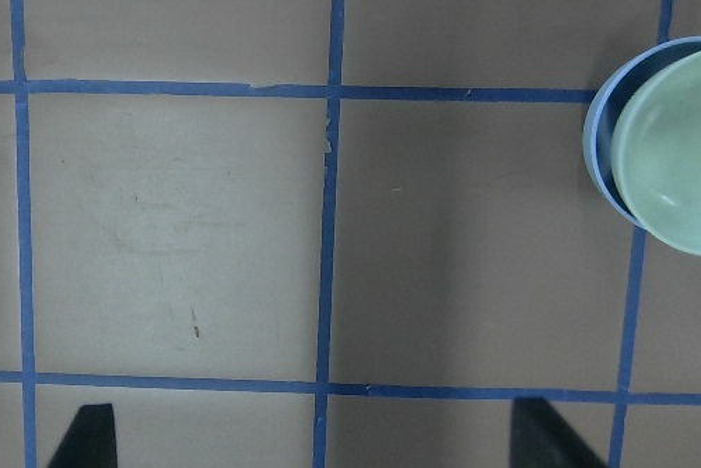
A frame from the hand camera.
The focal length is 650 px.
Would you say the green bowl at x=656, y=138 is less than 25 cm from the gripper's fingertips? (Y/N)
N.
